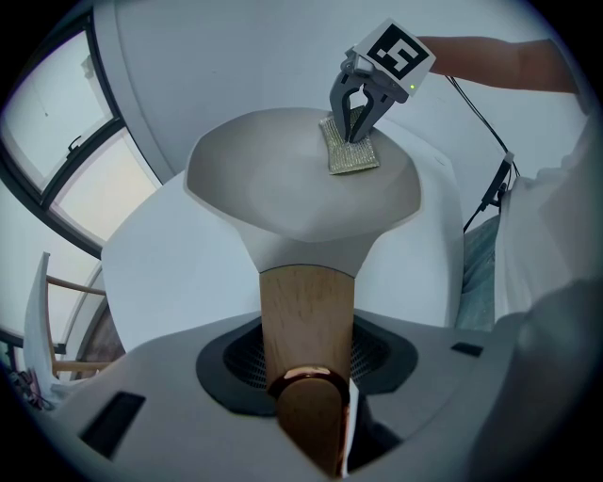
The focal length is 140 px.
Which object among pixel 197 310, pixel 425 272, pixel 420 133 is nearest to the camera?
pixel 197 310

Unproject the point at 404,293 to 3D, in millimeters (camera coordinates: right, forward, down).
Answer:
(144, 172, 79)

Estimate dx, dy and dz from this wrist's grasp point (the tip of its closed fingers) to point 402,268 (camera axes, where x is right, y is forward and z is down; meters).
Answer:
(0.143, 0.080, -0.007)

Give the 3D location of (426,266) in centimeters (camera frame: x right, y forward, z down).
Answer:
(20.4, 19.3, 4.7)

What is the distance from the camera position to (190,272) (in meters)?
0.152

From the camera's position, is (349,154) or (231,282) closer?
(231,282)

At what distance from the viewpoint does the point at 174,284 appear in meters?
0.143

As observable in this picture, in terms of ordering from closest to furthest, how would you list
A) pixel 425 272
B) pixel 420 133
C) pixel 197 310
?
1. pixel 197 310
2. pixel 425 272
3. pixel 420 133

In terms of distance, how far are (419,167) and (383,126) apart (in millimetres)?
331

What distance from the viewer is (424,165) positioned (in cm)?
36.1

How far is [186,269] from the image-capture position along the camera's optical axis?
15.3 cm

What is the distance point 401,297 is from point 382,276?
42 mm

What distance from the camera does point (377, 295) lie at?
171 mm

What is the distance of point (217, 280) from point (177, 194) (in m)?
0.198

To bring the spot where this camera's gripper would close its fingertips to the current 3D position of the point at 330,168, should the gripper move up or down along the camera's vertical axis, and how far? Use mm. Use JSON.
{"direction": "up", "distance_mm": 185}

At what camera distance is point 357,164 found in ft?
0.739

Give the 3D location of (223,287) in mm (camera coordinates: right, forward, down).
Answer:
(-94, 149, 57)

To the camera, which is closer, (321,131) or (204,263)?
(204,263)

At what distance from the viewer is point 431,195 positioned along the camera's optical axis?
0.285 metres

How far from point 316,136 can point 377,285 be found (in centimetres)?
29.1

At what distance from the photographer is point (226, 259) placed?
0.537 ft

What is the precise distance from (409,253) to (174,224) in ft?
1.257

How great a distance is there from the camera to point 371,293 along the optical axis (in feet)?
0.563

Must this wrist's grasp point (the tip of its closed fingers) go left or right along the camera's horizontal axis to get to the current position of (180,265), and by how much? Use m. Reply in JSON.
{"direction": "left", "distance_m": 0.175}

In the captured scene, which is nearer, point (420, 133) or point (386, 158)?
point (386, 158)

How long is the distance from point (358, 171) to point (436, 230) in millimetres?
203

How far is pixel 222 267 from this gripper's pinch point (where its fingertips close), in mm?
119
